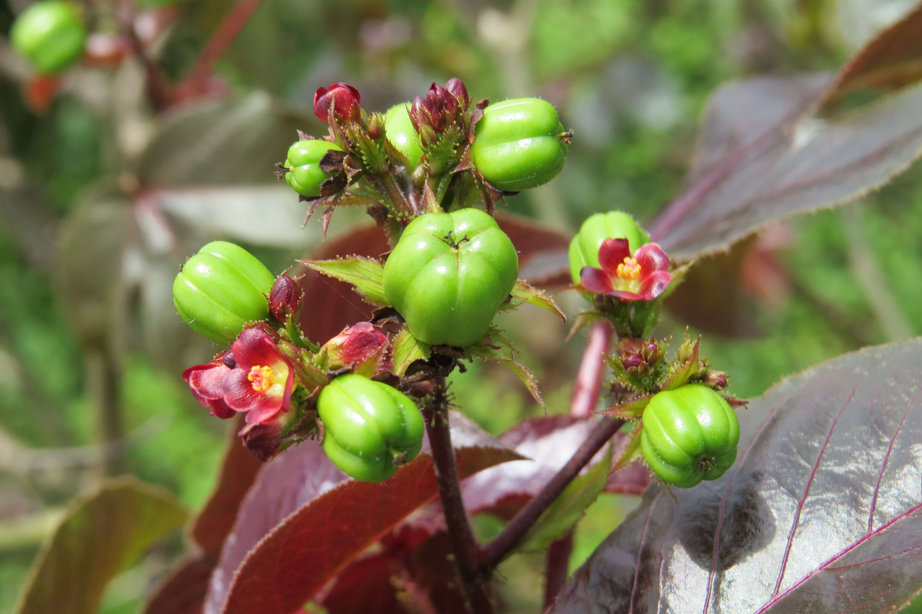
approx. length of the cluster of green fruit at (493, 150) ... 1.0 inches
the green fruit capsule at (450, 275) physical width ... 0.5 inches
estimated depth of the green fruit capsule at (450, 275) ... 3.8 inches
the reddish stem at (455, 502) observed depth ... 4.4 inches
